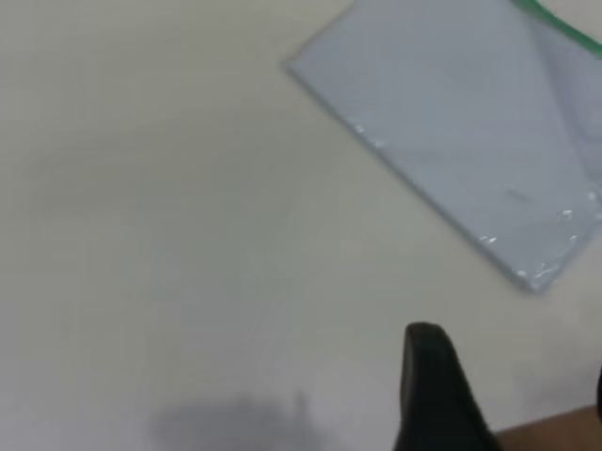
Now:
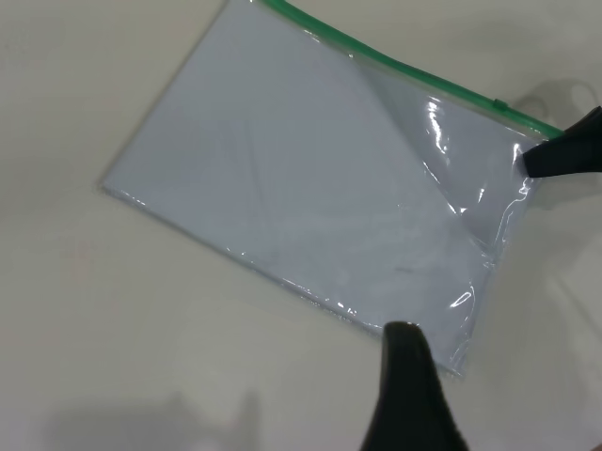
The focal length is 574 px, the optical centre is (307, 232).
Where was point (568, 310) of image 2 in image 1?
out of view
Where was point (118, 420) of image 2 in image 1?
[254, 260]
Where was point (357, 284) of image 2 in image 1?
[467, 193]
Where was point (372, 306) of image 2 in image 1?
[477, 214]
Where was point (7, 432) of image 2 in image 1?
[173, 251]
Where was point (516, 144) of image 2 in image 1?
out of view
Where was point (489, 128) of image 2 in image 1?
out of view
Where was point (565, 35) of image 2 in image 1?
out of view
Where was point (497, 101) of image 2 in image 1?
out of view
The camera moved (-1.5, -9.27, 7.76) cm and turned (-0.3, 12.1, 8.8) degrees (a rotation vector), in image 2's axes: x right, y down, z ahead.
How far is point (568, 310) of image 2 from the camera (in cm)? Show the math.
Match in image 1: out of view, so can't triangulate
Depth by eye ≈ 50.3 cm
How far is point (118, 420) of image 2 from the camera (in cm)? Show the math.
Match in image 1: (254, 260)
Lens distortion: small
Corrected for the turn = (254, 260) rotated by (0.3, -12.1, -8.8) degrees = (133, 276)
Shift in y = 276 − 420 = -144 px
Pixels from centre = 276 − 232 = 44 px
Depth = (focal length × move down − pixels from centre × move ahead) ÷ shift = (574 × (-9.27) − 44 × 7.76) ÷ (-144) = (-5320.98 − 341.44) ÷ (-144) = -5662.42 ÷ (-144) = 39.3 cm
